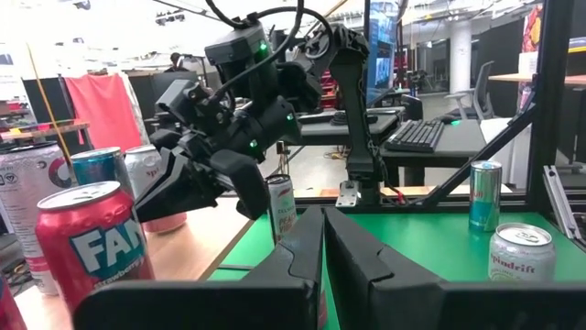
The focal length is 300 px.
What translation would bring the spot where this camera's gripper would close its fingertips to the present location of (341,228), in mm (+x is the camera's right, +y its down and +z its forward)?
(3, -2, -24)

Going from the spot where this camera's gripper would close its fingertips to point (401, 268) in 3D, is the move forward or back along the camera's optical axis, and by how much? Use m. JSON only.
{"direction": "back", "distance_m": 0.047}

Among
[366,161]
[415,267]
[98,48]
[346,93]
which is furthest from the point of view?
[98,48]

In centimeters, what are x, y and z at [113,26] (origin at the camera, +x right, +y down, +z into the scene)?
(-285.8, -222.6, 461.9)

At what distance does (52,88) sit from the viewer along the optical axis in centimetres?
420.7

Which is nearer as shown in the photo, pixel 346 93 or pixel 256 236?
pixel 346 93

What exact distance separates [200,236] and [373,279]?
0.383 meters

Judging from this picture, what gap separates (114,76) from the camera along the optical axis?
15.674 feet

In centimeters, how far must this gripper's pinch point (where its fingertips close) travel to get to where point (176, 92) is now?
22.6

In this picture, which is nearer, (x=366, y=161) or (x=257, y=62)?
(x=257, y=62)

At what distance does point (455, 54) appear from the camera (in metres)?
4.224

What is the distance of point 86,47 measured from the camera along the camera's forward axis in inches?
180.67

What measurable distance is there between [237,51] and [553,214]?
0.695m

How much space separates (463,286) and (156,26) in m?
5.740

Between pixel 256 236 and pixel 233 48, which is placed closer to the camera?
pixel 233 48

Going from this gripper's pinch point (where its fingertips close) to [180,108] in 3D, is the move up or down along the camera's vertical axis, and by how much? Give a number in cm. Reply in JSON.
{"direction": "up", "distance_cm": 7.2}

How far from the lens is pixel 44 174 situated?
0.941ft

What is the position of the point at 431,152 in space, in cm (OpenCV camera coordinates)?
(44.3, -4.9, 96.4)

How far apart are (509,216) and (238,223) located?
1.925 feet

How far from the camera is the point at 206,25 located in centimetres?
479.8

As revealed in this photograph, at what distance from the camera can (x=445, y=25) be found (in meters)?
4.223

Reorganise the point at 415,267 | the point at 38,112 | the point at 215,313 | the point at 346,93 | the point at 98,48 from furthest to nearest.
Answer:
1. the point at 98,48
2. the point at 38,112
3. the point at 346,93
4. the point at 415,267
5. the point at 215,313

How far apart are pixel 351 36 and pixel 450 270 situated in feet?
1.460

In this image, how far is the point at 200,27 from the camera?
15.760 ft

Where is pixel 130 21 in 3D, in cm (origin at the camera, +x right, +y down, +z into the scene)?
(-262.5, -232.2, 466.9)

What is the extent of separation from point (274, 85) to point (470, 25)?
15.918 ft

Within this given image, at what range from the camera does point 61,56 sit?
14.702ft
